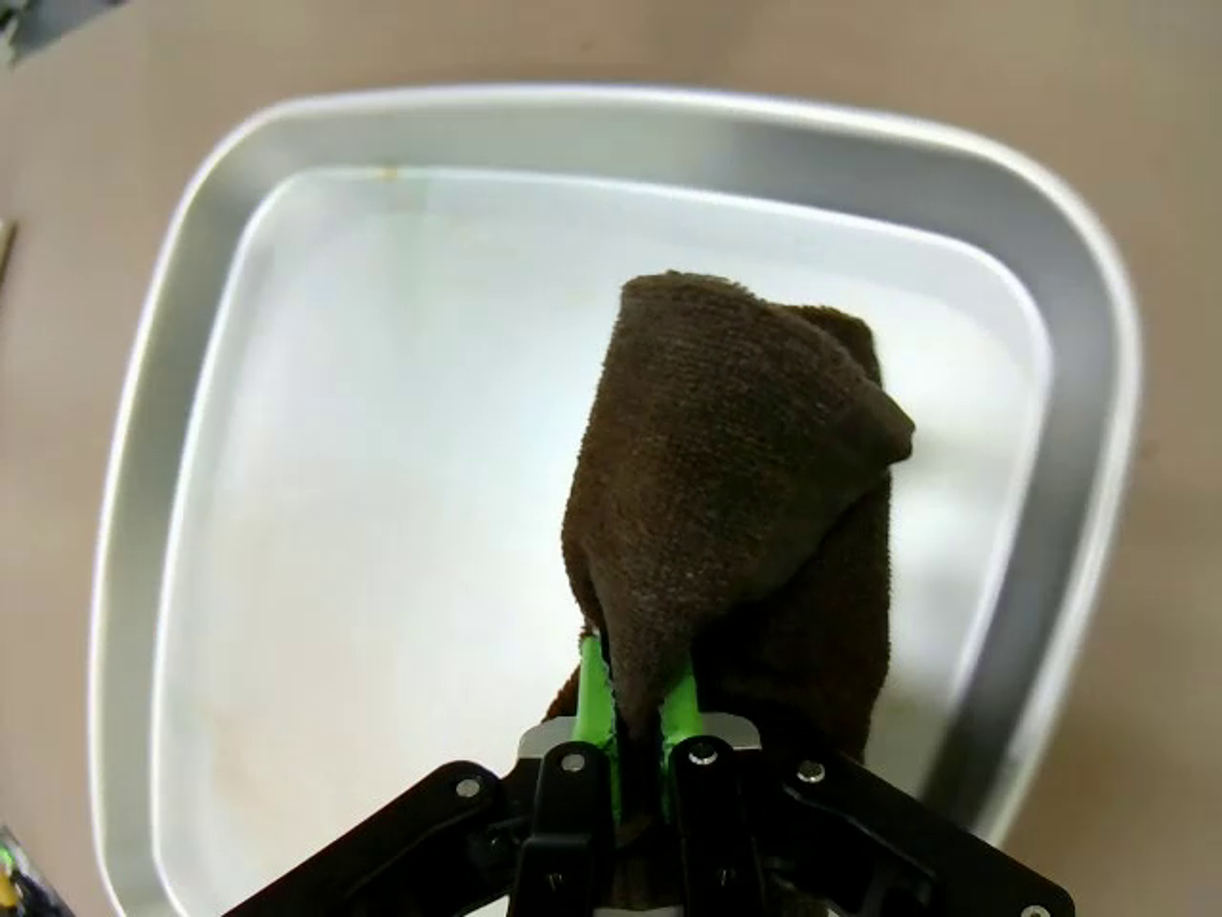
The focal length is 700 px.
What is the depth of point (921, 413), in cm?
15.2
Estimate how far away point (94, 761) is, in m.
0.214
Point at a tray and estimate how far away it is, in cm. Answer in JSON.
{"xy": [611, 115], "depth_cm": 16.3}
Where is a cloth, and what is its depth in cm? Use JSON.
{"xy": [736, 480], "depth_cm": 11.6}
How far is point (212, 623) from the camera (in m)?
0.223
